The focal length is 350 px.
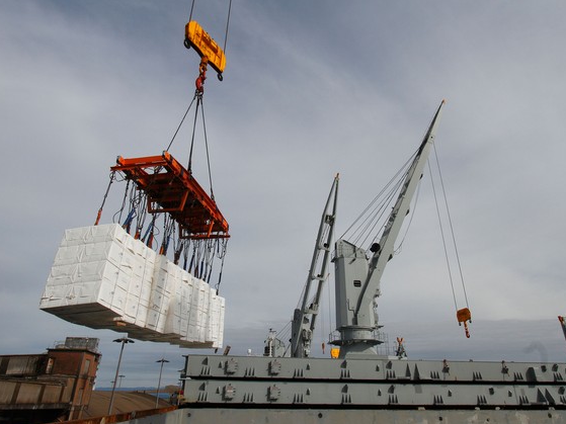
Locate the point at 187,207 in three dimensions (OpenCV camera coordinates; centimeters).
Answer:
(-437, -17, 1619)

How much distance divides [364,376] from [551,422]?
6.21 m

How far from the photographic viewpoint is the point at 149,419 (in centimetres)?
727

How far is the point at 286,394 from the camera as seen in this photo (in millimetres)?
10682

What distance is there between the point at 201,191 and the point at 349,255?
699 centimetres

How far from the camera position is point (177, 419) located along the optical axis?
9515 mm

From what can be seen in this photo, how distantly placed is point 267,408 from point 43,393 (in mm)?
16647

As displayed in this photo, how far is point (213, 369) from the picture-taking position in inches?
425

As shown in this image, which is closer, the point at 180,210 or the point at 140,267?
the point at 140,267

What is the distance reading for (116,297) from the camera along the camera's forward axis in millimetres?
9387

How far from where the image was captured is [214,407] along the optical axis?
10.5 metres

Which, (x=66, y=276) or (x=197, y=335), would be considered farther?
(x=197, y=335)

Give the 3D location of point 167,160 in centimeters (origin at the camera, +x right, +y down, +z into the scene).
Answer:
(-415, -185, 1270)

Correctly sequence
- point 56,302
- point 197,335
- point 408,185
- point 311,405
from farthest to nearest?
point 408,185 > point 197,335 > point 311,405 > point 56,302

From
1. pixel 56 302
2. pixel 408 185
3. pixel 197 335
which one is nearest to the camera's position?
pixel 56 302

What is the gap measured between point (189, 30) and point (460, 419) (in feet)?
54.3

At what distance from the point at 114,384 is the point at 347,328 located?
17.6 m

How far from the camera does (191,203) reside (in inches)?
617

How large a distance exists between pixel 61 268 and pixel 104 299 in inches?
63.9

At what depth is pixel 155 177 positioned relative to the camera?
43.2 feet

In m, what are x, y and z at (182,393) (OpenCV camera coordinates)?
(-2.98, 5.40, 10.41)

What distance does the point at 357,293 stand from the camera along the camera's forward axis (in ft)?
47.1
